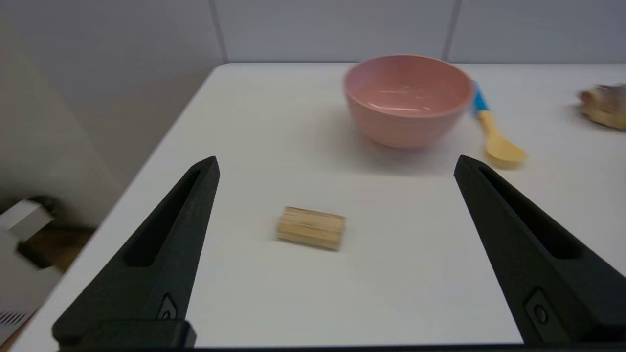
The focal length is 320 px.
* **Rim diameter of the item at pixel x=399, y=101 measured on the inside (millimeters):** 143
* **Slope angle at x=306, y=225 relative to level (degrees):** 4
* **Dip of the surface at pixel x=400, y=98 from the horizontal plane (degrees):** 39
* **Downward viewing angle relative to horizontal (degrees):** 43
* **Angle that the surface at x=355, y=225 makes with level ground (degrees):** 0
